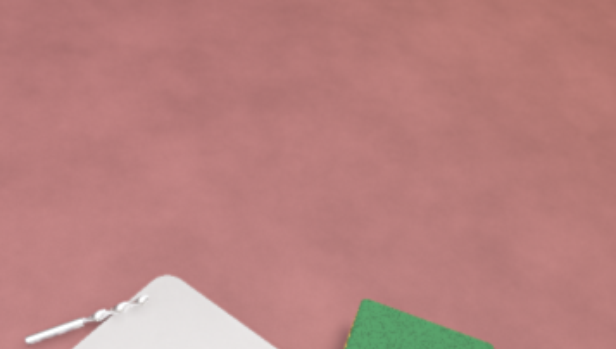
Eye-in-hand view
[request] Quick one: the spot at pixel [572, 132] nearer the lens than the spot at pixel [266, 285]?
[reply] nope
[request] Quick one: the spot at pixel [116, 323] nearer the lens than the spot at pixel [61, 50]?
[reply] yep
